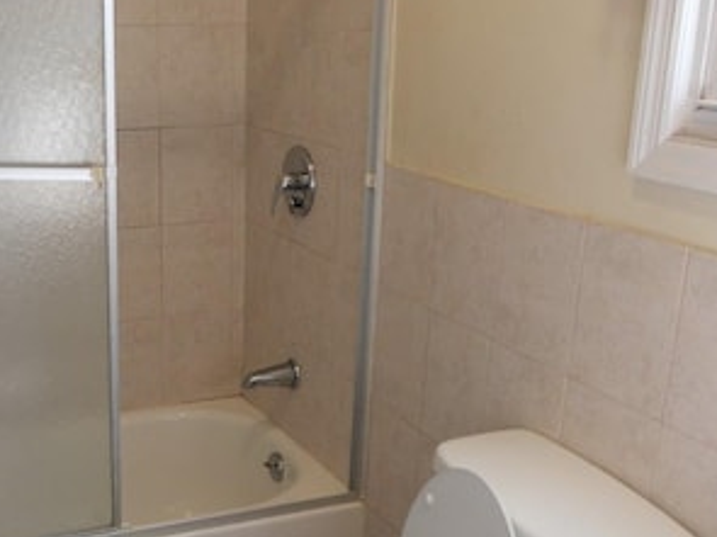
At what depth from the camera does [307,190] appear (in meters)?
2.75

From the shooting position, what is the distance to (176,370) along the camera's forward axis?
10.5ft

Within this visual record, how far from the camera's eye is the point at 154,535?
92.7 inches

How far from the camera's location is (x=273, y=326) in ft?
10.1

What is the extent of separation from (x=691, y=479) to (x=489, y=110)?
2.49 ft

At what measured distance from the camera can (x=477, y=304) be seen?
208cm

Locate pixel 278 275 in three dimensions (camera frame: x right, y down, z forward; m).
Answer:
(-0.23, 0.02, 3.01)

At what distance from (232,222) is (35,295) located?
42.8 inches

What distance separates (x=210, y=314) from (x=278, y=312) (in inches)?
12.0

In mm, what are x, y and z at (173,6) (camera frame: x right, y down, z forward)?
(-528, -749, 2967)

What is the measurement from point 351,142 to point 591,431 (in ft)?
3.22

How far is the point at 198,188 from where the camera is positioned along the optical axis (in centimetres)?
311

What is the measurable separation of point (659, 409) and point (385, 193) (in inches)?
34.8

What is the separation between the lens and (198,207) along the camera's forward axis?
313 centimetres

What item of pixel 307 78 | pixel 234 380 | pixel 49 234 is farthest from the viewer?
pixel 234 380

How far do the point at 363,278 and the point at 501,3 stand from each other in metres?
0.75

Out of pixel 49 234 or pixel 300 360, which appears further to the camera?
pixel 300 360

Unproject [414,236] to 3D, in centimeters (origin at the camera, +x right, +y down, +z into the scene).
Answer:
(11, -7, 228)

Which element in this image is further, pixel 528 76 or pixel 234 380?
pixel 234 380

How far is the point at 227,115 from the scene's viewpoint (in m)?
3.10

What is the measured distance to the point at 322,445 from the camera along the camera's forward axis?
109 inches

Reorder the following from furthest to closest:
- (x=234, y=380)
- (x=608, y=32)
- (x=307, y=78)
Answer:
1. (x=234, y=380)
2. (x=307, y=78)
3. (x=608, y=32)

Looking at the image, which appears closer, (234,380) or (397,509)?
(397,509)
